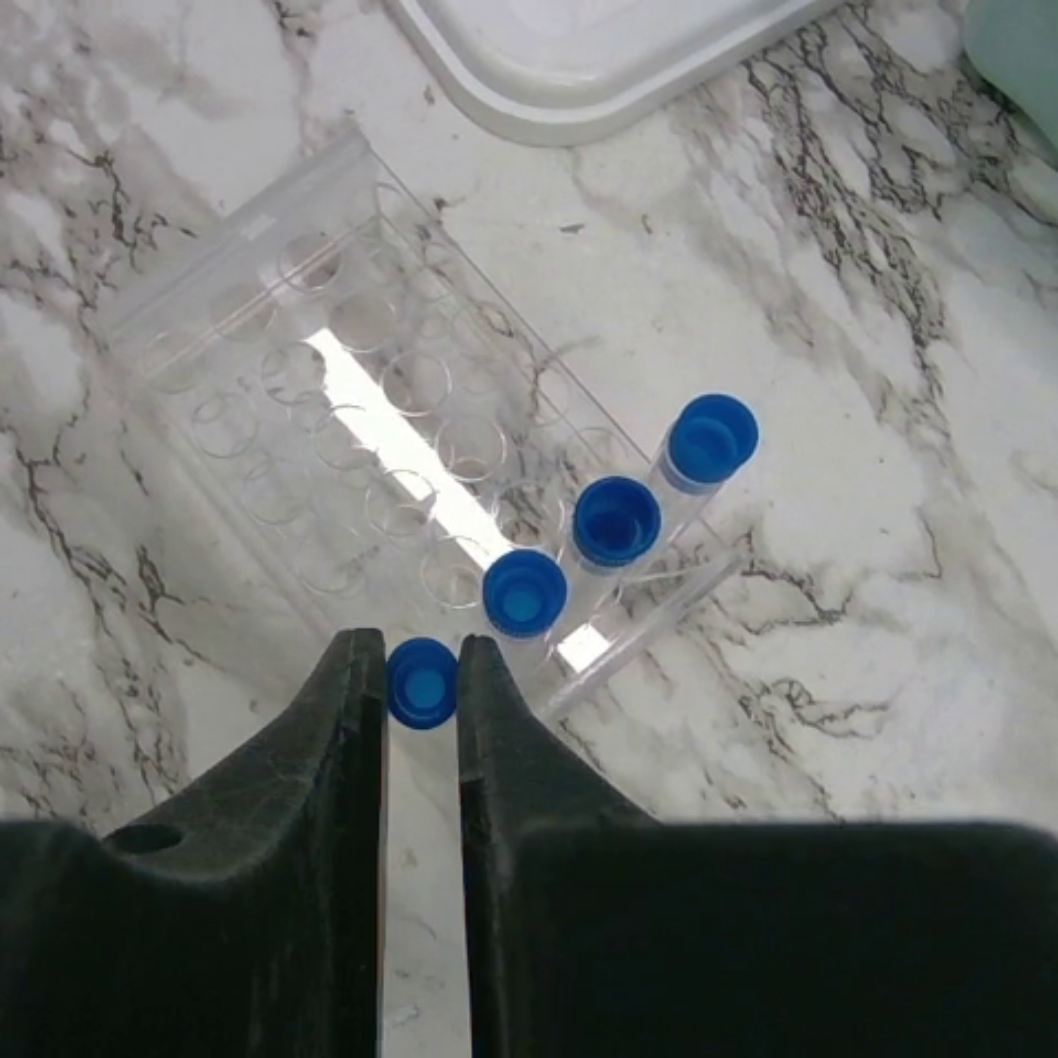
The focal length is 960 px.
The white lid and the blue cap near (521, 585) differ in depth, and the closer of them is the blue cap.
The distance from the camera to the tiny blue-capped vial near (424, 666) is 14 cm.
